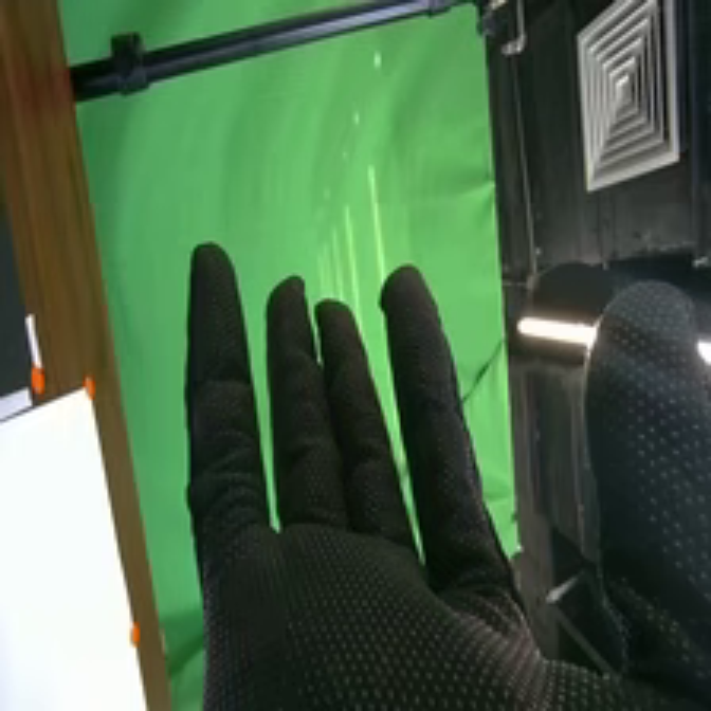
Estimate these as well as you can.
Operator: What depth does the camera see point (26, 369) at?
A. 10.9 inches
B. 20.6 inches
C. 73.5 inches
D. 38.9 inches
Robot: A
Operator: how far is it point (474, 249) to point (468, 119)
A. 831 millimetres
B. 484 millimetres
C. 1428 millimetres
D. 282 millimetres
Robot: D
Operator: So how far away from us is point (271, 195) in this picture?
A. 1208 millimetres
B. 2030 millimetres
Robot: A
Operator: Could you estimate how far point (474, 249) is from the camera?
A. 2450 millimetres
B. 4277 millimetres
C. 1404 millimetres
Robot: C
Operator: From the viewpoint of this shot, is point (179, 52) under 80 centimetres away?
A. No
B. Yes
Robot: B
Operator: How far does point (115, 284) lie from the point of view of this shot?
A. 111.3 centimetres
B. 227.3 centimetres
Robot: A
